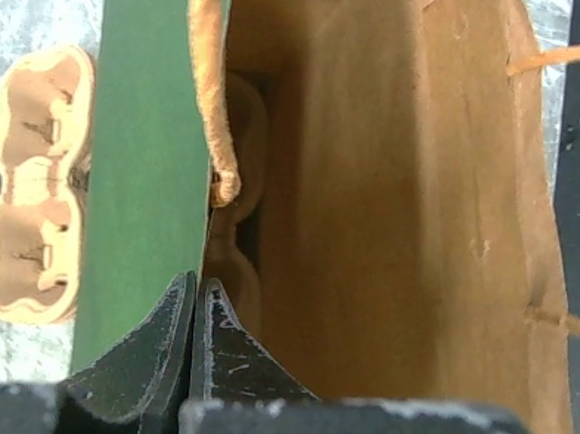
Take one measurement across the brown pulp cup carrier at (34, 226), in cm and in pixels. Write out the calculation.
Physical span ≈ 21.2 cm
Edge pixels: (28, 322), (47, 49)
Apparent span = √((47 − 28)² + (322 − 49)²) = 274 px
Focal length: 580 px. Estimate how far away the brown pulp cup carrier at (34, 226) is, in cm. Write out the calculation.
Distance = focal length × physical span / apparent span = 580 × 21.2 / 274 = 44.9 cm
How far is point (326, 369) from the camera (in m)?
0.29
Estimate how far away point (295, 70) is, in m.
0.34
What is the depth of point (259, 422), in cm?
3.3
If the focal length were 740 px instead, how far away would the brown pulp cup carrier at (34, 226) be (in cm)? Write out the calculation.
Distance = focal length × physical span / apparent span = 740 × 21.2 / 274 = 57.3 cm
